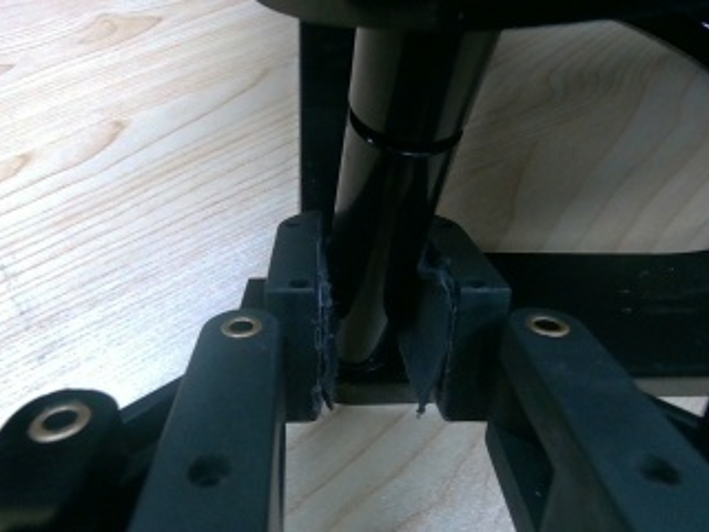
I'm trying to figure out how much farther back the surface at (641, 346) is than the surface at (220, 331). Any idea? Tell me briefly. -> The gap is 4.2 cm.
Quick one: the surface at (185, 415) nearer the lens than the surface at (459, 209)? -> Yes.
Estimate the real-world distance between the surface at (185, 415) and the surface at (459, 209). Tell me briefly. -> I'd say 12.6 cm.
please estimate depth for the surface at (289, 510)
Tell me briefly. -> Estimated at 10.4 cm.
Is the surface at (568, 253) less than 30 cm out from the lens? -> Yes.
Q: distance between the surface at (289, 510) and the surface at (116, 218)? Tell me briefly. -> approx 10.0 cm
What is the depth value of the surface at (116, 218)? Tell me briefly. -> Depth: 14.6 cm.
